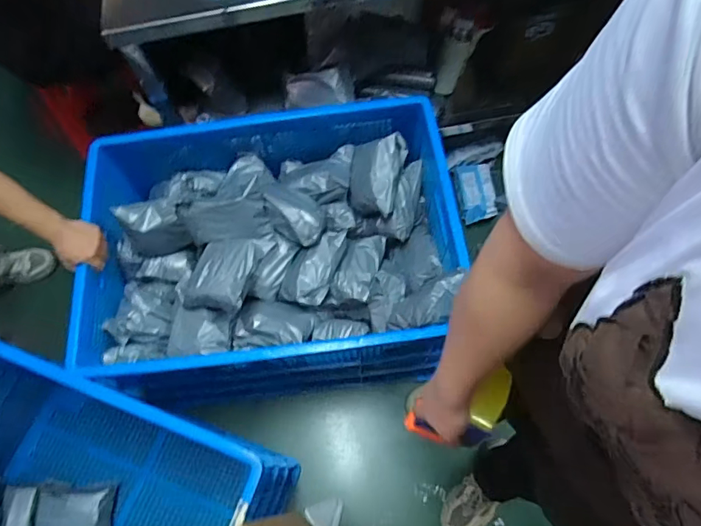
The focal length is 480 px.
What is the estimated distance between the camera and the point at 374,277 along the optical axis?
3.316ft

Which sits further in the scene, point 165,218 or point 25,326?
point 25,326

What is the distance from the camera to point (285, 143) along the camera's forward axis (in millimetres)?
1129

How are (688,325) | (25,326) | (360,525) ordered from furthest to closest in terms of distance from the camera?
(25,326) → (360,525) → (688,325)

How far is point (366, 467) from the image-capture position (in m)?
1.221

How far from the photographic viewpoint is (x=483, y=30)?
1.340 meters

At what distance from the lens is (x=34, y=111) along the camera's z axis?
1.765 m

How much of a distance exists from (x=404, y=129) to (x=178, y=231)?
56.1 cm

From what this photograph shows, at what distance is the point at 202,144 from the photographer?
1.105 metres

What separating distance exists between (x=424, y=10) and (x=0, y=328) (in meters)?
1.657

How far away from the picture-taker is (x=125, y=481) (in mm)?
1155

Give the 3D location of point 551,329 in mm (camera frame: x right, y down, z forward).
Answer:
(181, 61, 441)

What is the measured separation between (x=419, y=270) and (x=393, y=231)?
4.22 inches

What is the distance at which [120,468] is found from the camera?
116.3cm

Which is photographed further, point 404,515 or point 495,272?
point 404,515

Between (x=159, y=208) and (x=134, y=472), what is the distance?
67.8cm

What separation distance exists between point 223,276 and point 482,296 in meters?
0.626

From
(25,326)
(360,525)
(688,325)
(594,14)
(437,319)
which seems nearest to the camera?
(688,325)

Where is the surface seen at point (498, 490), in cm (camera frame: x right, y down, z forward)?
(33.1, 51.4, 108.0)

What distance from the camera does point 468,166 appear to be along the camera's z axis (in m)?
1.512

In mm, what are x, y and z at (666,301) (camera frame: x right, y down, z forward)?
(136, 17, 214)

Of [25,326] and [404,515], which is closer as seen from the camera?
[404,515]

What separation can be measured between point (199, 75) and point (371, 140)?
0.475 metres
